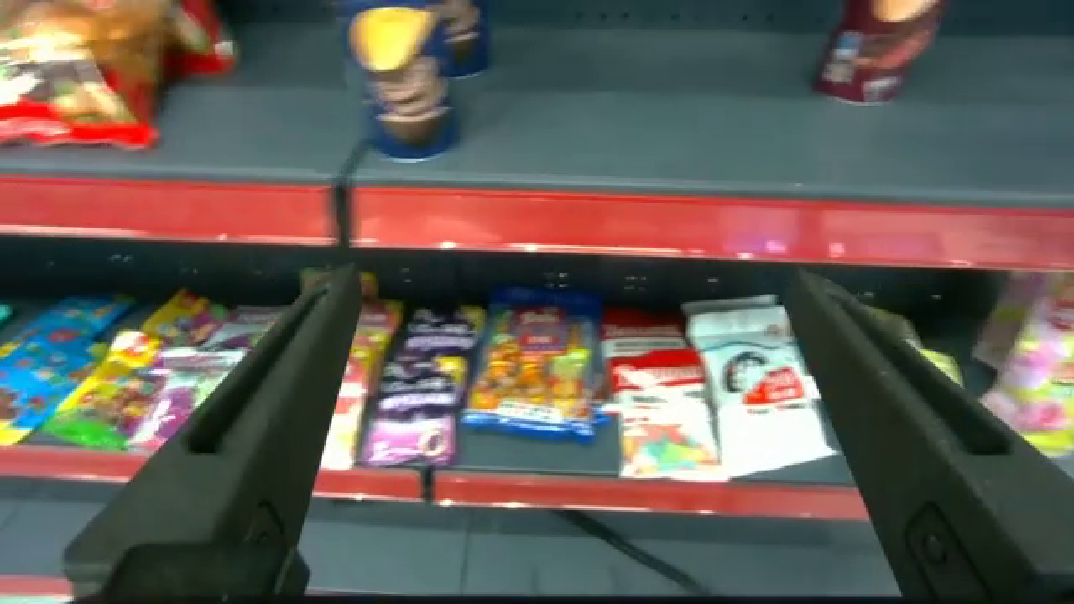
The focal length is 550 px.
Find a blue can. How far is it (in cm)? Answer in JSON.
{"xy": [396, 41], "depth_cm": 32.2}
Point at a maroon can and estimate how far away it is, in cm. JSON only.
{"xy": [885, 32], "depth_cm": 40.1}
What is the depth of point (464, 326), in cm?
77.3
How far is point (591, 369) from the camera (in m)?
0.721
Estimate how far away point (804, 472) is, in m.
0.660
